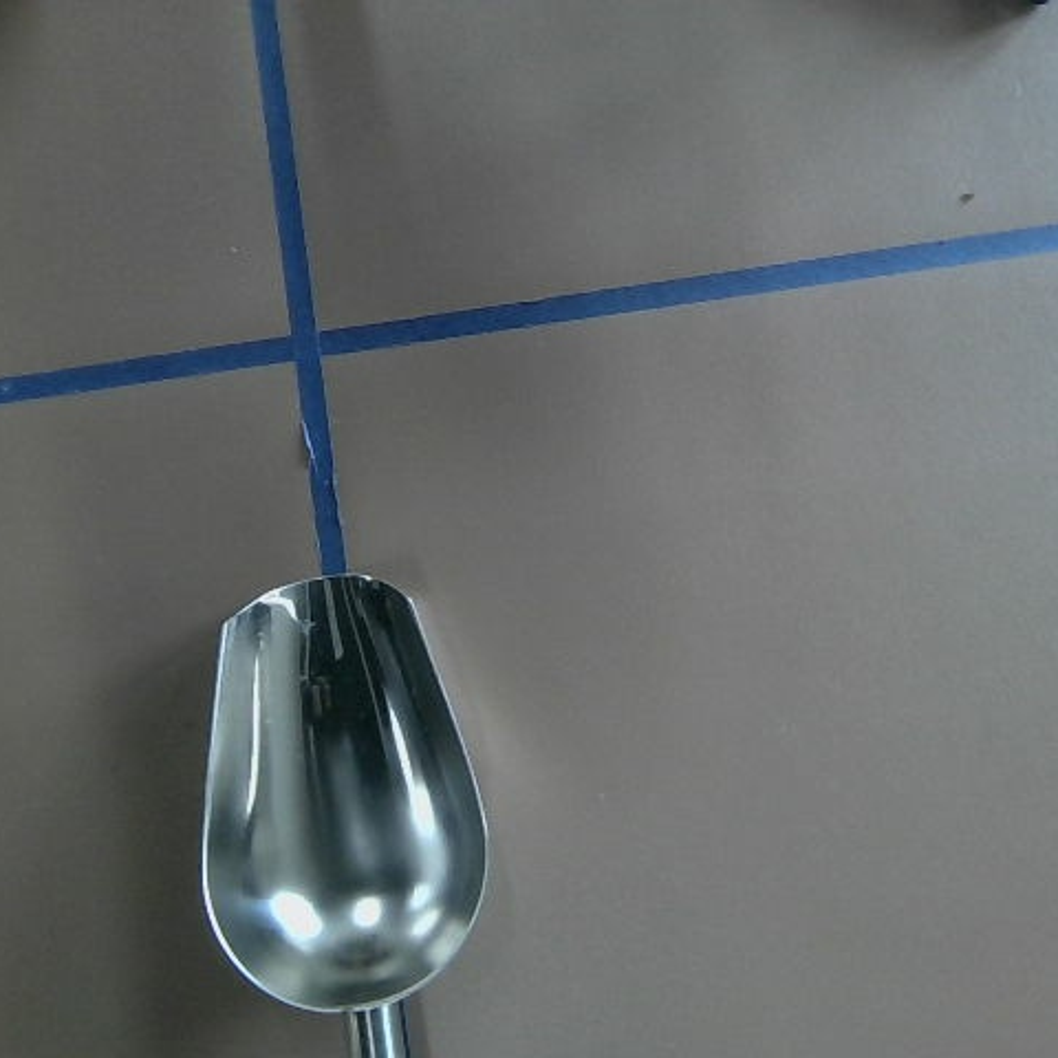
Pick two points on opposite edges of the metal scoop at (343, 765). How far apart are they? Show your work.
Real size ≈ 14.7 cm
Edge pixels: (343, 576), (343, 1010)
Size in pixels = 1010 − 576 = 434 px
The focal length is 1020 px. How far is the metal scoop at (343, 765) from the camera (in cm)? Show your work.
Depth = focal length × real size / size in pixels = 1020 × 14.7 / 434 = 34.5 cm
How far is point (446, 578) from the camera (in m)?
0.388
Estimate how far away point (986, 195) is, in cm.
38.8
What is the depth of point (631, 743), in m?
0.383
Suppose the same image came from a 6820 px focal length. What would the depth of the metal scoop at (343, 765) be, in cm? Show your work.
Depth = focal length × real size / size in pixels = 6820 × 14.7 / 434 = 231.0 cm
